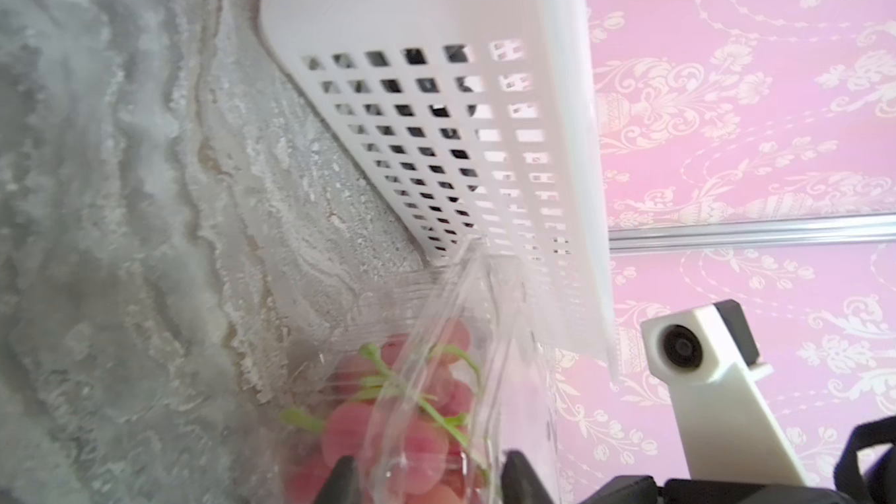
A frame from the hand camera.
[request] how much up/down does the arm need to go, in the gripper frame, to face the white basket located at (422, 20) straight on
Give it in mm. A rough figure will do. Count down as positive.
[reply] -79
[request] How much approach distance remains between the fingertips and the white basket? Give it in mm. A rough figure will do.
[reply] 66
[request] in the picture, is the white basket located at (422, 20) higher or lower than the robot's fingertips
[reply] higher
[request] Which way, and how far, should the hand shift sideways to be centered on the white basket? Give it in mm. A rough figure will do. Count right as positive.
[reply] -3
